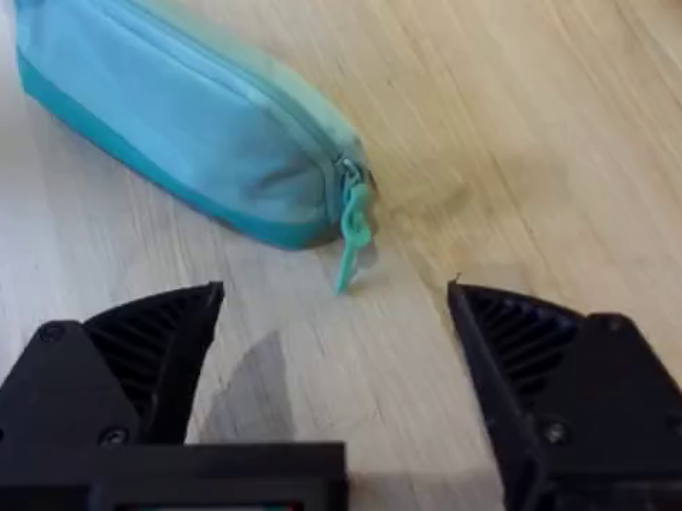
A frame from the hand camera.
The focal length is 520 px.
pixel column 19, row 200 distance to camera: 31 cm
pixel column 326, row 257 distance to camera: 28 cm
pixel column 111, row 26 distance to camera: 23 cm
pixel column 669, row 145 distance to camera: 28 cm
